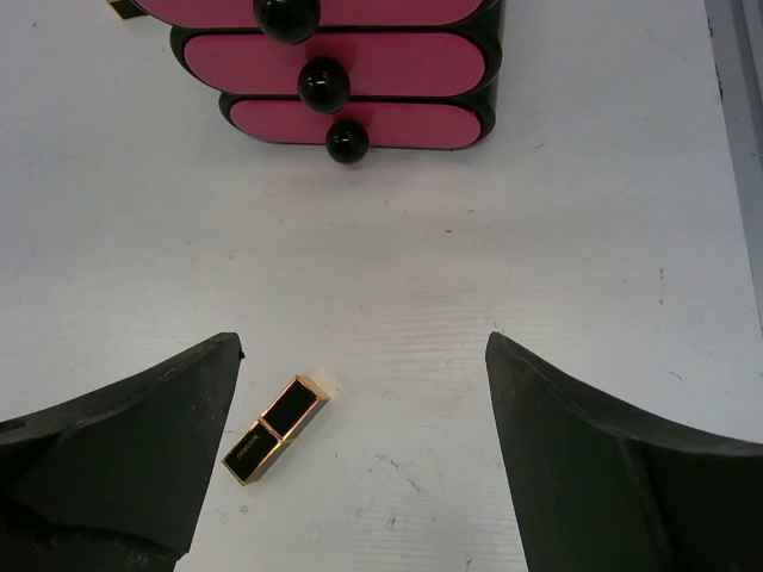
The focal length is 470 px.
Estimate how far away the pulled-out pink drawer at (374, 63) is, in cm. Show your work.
True size ≈ 17.9 cm
Edge pixels: (187, 65), (485, 63)
Size in pixels = sqrt((485 - 187)^2 + (65 - 63)^2) = 298 px
Distance = focal length * true size / size in pixels = 470 * 17.9 / 298 = 28.2 cm
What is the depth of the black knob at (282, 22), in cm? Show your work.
True size ≈ 2.7 cm
Edge pixels: (259, 22), (318, 22)
Size in pixels = 318 - 259 = 59 px
Distance = focal length * true size / size in pixels = 470 * 2.7 / 59 = 21.5 cm
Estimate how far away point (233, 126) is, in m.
0.384
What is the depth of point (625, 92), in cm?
33.3
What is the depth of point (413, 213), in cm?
33.9
